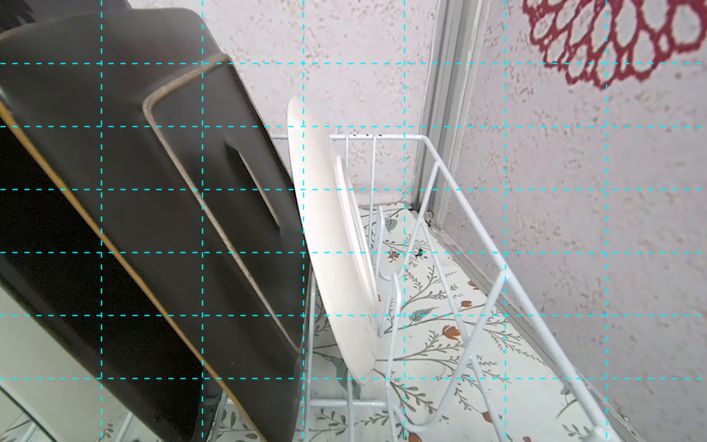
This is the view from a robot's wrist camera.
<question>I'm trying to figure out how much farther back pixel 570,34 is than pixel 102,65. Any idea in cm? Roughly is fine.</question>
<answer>Roughly 21 centimeters.</answer>
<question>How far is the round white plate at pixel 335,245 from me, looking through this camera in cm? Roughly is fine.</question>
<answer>Approximately 19 centimeters.</answer>
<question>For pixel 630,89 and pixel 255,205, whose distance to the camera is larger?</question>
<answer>Pixel 630,89 is farther.</answer>
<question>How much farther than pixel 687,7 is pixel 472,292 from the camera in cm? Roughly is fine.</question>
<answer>About 10 centimeters further away.</answer>
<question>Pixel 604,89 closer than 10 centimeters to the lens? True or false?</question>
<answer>False</answer>
